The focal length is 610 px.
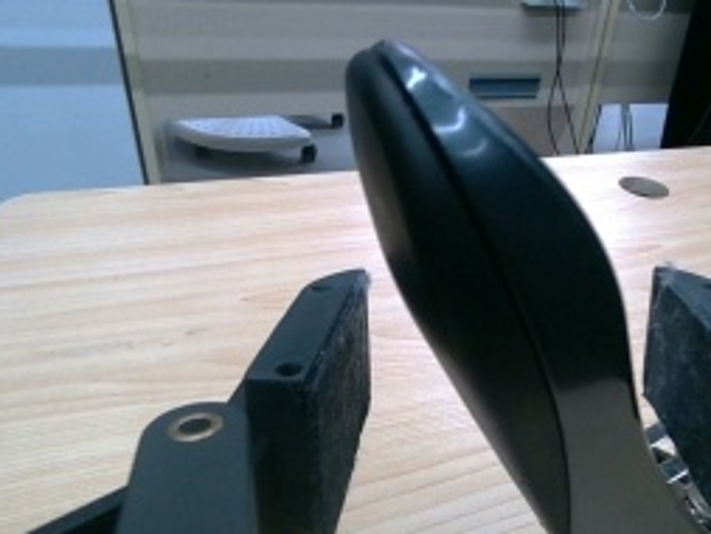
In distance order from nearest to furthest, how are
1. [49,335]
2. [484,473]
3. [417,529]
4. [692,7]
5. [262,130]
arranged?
1. [417,529]
2. [484,473]
3. [49,335]
4. [692,7]
5. [262,130]

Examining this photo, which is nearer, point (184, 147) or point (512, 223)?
point (512, 223)

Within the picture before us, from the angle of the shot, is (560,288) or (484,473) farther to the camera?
(484,473)

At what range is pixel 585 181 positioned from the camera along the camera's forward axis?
0.575 m

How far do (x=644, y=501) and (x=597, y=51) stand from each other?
175.6 cm

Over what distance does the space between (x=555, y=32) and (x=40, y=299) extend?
4.903 feet

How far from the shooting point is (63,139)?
138.8 centimetres

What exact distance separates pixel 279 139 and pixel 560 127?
86.5 centimetres

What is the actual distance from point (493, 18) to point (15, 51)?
41.02 inches

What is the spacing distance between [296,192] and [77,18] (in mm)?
973

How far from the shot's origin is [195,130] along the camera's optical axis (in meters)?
2.017

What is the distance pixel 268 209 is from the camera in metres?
0.509

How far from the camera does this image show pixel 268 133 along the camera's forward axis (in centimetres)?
197.3

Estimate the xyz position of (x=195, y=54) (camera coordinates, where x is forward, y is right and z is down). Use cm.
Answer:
(142.1, -34.5, -46.7)

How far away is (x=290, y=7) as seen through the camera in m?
1.419

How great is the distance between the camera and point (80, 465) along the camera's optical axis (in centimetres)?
29.4

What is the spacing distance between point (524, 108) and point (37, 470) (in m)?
1.601

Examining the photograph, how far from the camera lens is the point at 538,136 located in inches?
67.92

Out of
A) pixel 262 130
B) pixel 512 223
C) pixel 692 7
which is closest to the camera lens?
pixel 512 223

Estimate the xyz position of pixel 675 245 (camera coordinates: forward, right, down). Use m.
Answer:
(0.471, 0.264, -0.018)

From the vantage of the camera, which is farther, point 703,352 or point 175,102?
point 175,102

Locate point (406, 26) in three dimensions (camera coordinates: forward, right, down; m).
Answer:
(1.515, 0.129, -0.593)

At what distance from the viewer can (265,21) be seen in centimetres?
142.6
